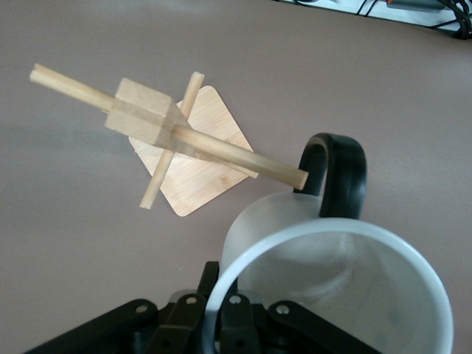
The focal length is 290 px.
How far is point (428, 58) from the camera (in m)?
0.49
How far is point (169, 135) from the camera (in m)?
0.16
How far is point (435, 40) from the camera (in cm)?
49.3
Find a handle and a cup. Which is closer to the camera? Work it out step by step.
Handle: pixel (336, 155), depth ≈ 11.0 cm
Cup: pixel (299, 247), depth ≈ 18.4 cm
Depths: 11.0 < 18.4
Closer to the camera: handle
